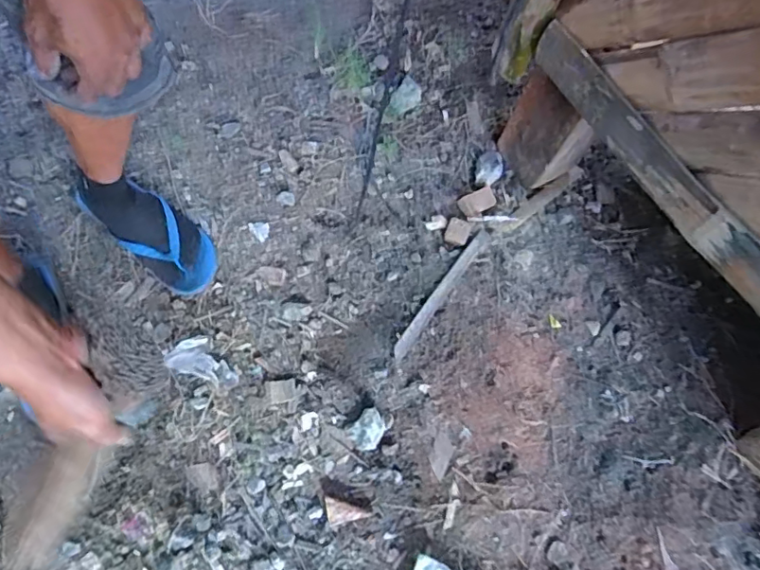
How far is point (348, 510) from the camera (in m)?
0.763
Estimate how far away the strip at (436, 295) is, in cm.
89.7
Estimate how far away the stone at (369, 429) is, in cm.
80.9
